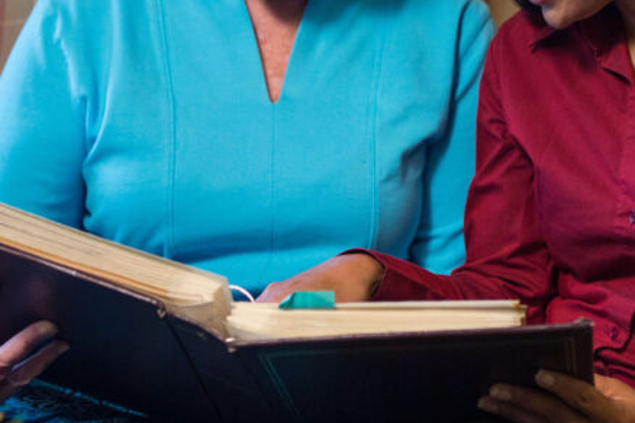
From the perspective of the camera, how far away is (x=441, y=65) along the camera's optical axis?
165cm

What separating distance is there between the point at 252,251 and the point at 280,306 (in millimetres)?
522

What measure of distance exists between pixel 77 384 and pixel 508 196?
0.51m

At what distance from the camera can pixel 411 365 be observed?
106cm

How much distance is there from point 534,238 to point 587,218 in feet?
0.43

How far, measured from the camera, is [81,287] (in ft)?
3.62

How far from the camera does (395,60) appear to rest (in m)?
1.64

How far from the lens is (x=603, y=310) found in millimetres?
1400

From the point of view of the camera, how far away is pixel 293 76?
1.62 metres

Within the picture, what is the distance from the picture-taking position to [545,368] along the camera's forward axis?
1.08 m

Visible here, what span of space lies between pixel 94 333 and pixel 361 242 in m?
0.48

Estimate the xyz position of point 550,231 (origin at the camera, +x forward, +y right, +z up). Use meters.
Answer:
(1.45, 0.26, -0.02)

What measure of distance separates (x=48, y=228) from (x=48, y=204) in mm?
444

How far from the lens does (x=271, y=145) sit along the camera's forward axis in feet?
5.28

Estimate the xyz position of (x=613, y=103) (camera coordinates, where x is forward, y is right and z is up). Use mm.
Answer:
(1393, 316, 115)

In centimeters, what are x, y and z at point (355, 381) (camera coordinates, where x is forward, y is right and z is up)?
(109, 3, -14)

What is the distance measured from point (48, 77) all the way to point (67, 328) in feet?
1.51

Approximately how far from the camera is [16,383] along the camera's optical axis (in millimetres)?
1343

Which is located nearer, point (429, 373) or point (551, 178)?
point (429, 373)

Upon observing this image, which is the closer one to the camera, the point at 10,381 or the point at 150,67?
the point at 10,381

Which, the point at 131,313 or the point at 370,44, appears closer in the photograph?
the point at 131,313

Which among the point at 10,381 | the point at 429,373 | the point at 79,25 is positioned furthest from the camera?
the point at 79,25

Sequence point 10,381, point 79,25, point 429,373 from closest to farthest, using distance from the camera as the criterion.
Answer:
point 429,373
point 10,381
point 79,25
